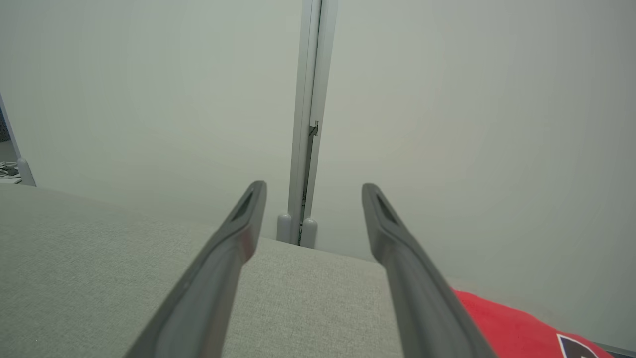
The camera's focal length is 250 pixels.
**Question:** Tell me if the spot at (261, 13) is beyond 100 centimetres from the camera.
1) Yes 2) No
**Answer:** 2)

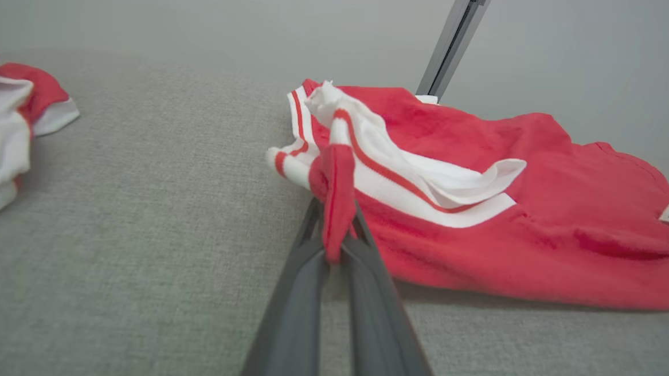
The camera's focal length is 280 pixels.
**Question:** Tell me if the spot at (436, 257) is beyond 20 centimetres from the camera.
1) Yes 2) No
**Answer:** 2)

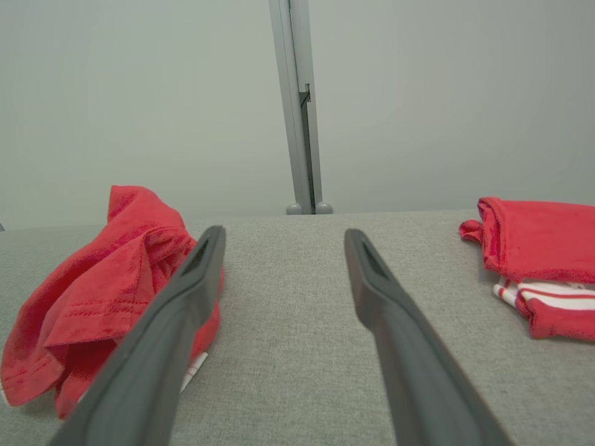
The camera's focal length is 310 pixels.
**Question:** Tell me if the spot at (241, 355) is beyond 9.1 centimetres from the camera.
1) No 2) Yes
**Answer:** 2)

